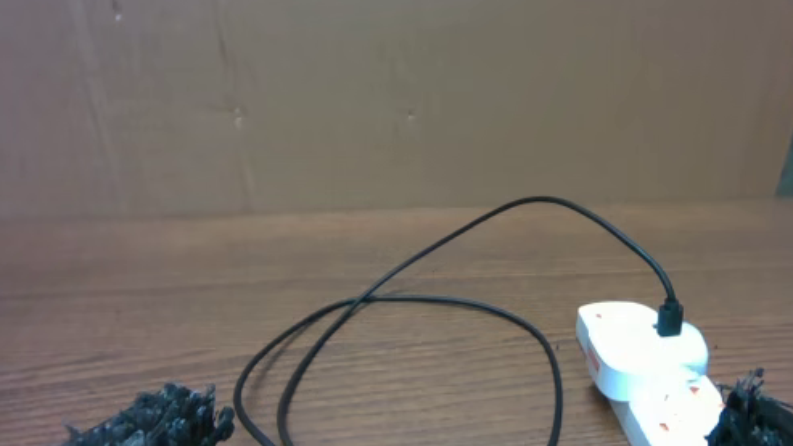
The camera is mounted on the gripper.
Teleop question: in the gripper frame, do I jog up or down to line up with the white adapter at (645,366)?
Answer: down
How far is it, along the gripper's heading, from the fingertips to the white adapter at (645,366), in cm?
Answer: 17.3
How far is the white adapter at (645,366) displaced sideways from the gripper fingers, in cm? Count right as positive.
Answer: 10.3
